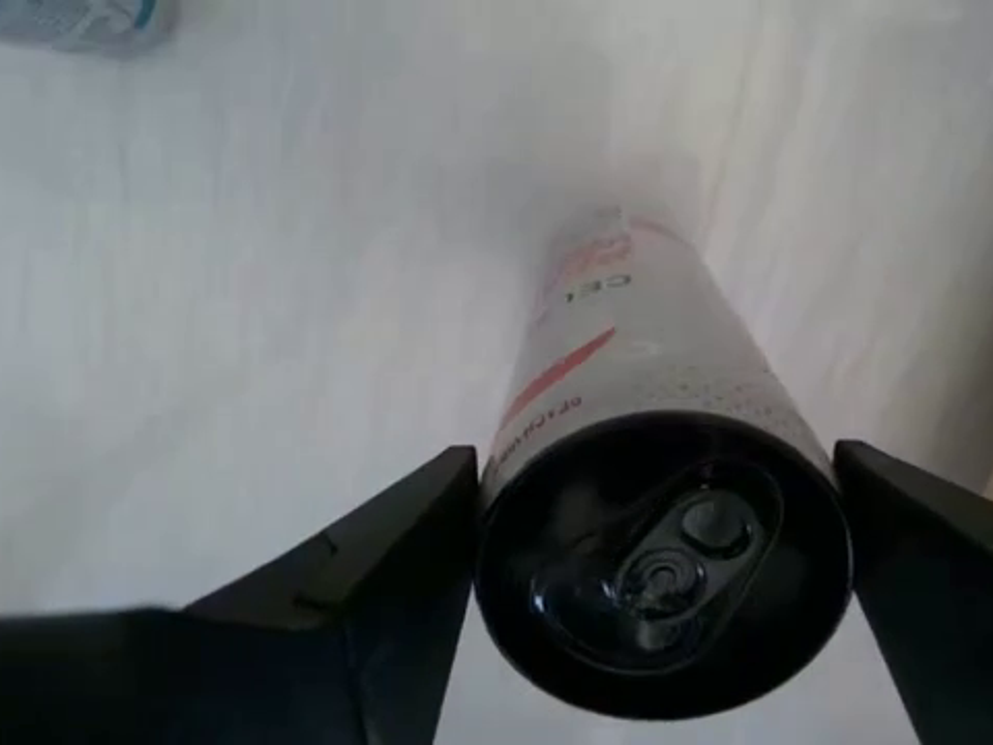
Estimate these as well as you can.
1. Give me the fingertip distance to the can located at <665, 570>. Tell me briefly.
The gap between the jaw tips and the can located at <665, 570> is about 0.017 metres.
